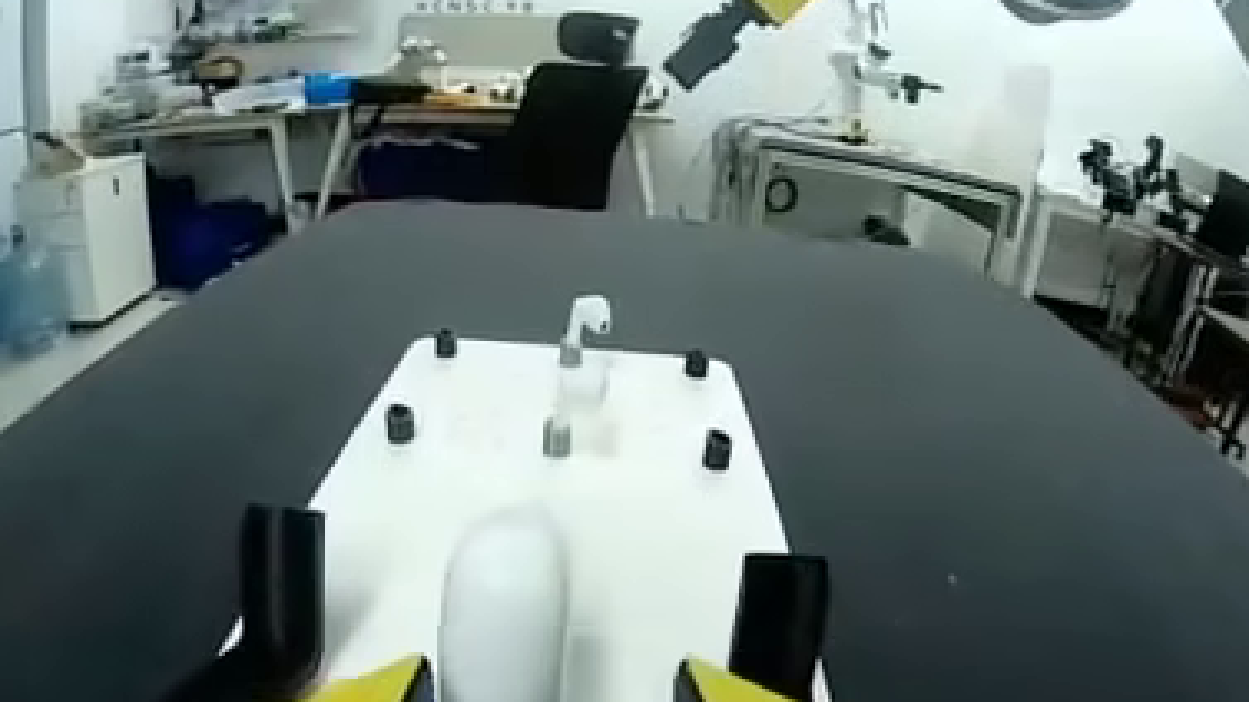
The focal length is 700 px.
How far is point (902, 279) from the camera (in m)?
0.564
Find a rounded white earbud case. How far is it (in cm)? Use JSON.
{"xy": [501, 640], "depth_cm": 11.3}
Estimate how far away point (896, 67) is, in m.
2.584
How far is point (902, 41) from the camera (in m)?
2.524
